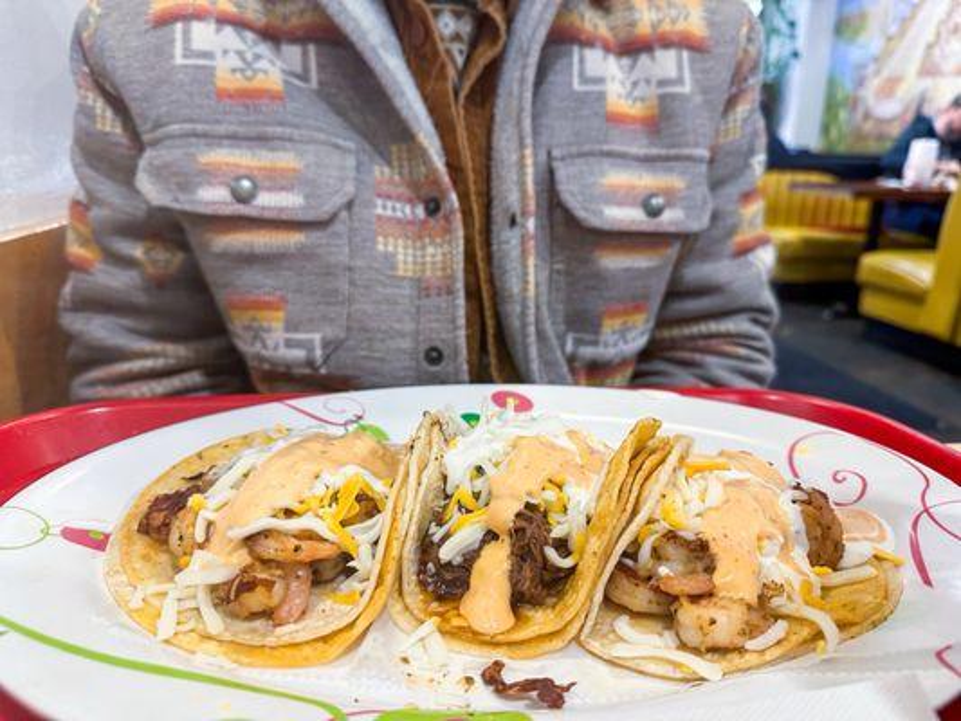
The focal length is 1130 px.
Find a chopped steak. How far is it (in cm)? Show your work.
Location: (521, 563)
Endpoints: (417, 575), (567, 552)
Apparent size = sqrt((567 - 417)**2 + (575 - 552)**2) = 152 px
Actual size ~ 6.7 cm
Depth = focal length * actual size / apparent size = 1130 * 6.7 / 152 = 49.8 cm
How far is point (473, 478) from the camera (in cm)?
53.0
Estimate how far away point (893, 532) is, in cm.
51.3
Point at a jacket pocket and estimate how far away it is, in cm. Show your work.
Location: (264, 233)
Endpoints: (208, 127), (325, 368)
Apparent size = sqrt((325 - 208)**2 + (368 - 127)**2) = 268 px
Actual size ~ 15.0 cm
Depth = focal length * actual size / apparent size = 1130 * 15.0 / 268 = 63.2 cm
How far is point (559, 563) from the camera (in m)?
0.501
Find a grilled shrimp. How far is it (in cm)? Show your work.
Location: (718, 622)
Endpoints: (675, 622), (772, 622)
Apparent size = 772 - 675 = 97 px
Actual size ~ 4.0 cm
Depth = focal length * actual size / apparent size = 1130 * 4.0 / 97 = 46.6 cm
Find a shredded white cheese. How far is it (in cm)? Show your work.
Location: (669, 657)
Endpoints: (613, 646), (723, 673)
Apparent size = sqrt((723 - 613)**2 + (673 - 646)**2) = 113 px
Actual size ~ 4.6 cm
Depth = focal length * actual size / apparent size = 1130 * 4.6 / 113 = 46.0 cm
